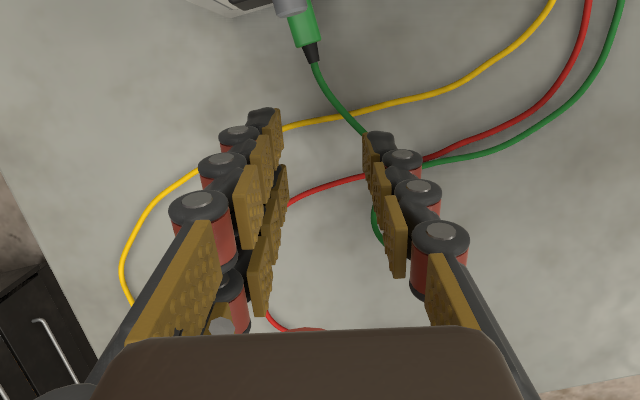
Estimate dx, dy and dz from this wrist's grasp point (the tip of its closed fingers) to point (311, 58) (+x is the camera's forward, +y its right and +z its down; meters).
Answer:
(0.039, -0.006, -0.060)

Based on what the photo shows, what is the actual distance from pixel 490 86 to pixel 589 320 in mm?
198

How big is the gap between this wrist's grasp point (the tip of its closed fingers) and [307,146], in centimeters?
11.2

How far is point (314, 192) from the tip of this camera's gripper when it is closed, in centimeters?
11.6

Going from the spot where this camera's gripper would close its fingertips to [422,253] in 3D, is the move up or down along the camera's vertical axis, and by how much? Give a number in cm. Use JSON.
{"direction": "down", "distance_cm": 2.5}

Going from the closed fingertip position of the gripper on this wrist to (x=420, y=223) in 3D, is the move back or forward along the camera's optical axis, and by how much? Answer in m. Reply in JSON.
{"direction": "back", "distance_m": 0.054}

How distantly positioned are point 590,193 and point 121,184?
323 mm

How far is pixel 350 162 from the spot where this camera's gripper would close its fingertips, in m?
0.115

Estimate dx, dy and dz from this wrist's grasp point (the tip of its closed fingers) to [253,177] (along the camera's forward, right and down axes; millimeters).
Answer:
(-49, -21, 5)

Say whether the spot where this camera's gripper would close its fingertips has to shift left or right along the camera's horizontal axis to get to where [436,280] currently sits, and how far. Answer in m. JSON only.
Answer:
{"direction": "right", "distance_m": 0.025}

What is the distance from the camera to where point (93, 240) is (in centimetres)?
30.2

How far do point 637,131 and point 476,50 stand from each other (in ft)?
0.398

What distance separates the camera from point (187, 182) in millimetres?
287

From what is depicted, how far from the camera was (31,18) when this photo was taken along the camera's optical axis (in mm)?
255

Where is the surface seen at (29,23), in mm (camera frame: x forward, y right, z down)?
(256, -179, -109)

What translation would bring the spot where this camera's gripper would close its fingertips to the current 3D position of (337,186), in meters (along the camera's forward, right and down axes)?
(0.118, 0.011, 0.002)

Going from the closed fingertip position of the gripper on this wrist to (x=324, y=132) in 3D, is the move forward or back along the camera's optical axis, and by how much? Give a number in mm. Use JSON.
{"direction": "forward", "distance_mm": 106}

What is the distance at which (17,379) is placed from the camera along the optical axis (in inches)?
41.77

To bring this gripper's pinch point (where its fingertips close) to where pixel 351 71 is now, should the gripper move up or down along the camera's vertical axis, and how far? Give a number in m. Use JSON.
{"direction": "up", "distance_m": 0.070}

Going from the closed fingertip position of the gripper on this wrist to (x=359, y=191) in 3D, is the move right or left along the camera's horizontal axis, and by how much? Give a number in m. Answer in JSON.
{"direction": "right", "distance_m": 0.026}
